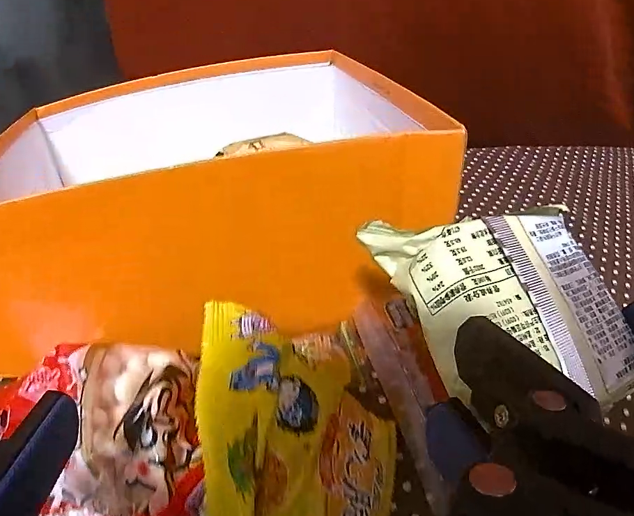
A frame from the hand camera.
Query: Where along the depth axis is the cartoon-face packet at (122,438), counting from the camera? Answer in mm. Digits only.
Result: 134
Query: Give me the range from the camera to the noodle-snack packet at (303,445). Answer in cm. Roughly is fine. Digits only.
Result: 13
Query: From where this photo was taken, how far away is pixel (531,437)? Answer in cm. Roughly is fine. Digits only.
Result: 7
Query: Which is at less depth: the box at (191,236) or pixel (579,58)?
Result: box at (191,236)
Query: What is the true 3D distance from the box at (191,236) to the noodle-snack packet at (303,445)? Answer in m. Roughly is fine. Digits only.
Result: 0.10
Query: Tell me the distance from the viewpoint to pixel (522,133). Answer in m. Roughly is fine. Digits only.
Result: 0.48
